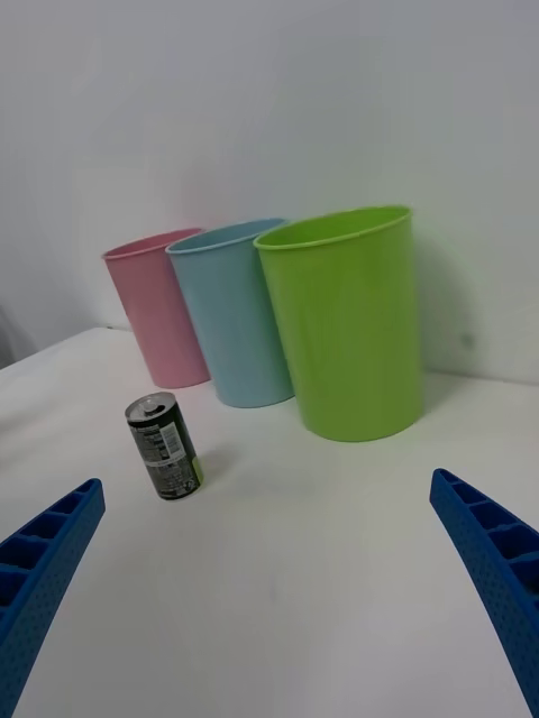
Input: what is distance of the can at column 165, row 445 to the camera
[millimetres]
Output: 433 millimetres
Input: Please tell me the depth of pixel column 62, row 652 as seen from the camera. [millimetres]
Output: 331 millimetres
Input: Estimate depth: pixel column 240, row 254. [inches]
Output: 19.8 inches
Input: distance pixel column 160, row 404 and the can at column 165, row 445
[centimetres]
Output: 4.2 centimetres
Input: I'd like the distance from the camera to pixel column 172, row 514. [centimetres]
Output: 44.3 centimetres
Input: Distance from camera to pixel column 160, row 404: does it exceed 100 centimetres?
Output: nope
